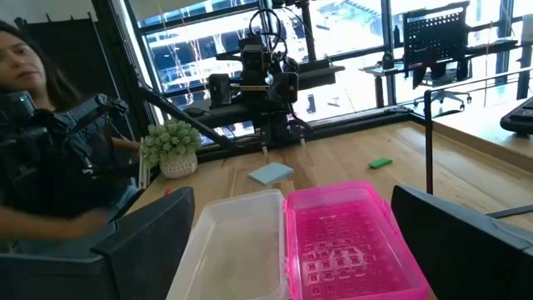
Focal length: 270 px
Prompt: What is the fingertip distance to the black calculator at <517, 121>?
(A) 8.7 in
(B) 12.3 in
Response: A

